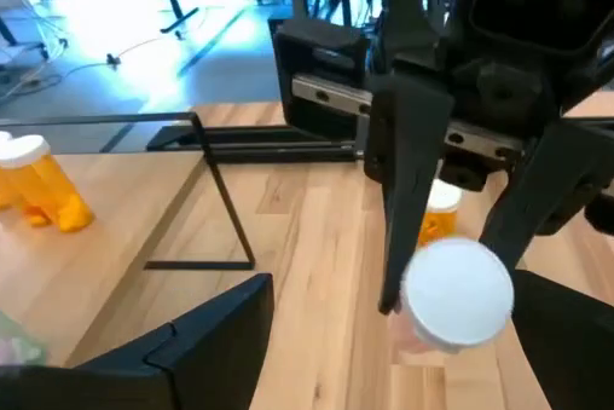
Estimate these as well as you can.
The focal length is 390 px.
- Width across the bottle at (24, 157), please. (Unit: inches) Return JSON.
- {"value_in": 1.1}
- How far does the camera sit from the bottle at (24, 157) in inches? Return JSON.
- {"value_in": 8.8}
